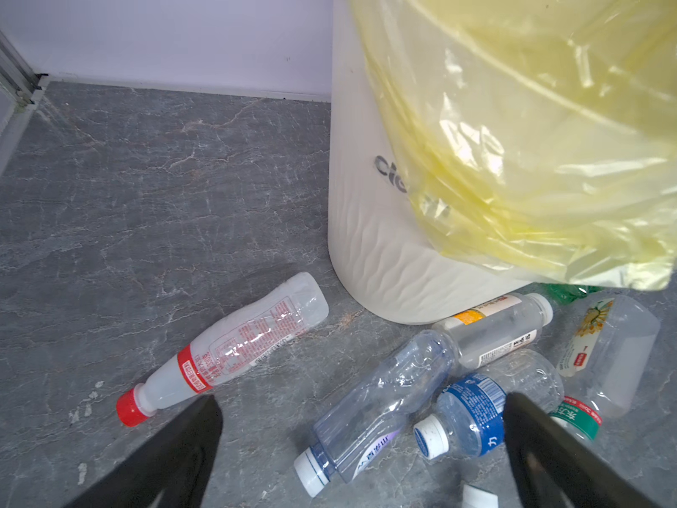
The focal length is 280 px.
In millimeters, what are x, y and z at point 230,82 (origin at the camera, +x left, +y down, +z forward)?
(184, -275, 497)

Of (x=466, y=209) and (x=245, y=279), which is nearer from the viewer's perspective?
(x=466, y=209)

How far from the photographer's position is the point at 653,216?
0.092 meters

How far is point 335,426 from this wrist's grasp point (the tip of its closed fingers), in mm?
195

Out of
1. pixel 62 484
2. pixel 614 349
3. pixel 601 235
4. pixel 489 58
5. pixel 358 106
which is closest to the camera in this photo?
pixel 489 58

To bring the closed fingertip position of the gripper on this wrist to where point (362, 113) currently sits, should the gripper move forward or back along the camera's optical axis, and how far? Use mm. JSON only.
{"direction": "forward", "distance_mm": 50}

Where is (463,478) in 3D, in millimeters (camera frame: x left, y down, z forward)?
(-134, 222, 298)

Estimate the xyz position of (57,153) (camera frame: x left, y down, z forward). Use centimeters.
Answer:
(37.3, -12.6, 40.3)

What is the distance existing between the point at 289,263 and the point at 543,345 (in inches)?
13.87

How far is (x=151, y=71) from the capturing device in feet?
1.566

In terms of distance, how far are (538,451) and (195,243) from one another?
0.383 meters

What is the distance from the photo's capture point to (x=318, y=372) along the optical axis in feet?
1.066

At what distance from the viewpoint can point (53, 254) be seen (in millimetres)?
348

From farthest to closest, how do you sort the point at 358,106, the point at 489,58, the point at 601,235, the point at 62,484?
the point at 62,484 → the point at 358,106 → the point at 601,235 → the point at 489,58

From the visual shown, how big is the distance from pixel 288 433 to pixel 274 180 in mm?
303

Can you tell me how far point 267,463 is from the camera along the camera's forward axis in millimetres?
287

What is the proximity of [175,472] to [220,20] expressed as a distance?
20.53 inches

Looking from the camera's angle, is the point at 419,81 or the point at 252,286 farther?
the point at 252,286

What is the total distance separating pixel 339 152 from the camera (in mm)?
200

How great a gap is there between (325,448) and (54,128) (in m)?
0.526

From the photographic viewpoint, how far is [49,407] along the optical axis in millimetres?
290

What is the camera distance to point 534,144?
90 mm

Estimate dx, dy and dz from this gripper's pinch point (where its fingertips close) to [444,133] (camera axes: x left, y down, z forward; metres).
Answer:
(-0.034, -0.091, 0.009)

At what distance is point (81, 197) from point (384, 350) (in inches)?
16.52

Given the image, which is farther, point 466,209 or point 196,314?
point 196,314

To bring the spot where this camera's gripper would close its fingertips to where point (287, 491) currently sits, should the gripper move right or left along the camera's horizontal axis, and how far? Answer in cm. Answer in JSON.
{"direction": "left", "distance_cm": 5.3}

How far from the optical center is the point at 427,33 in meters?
0.091
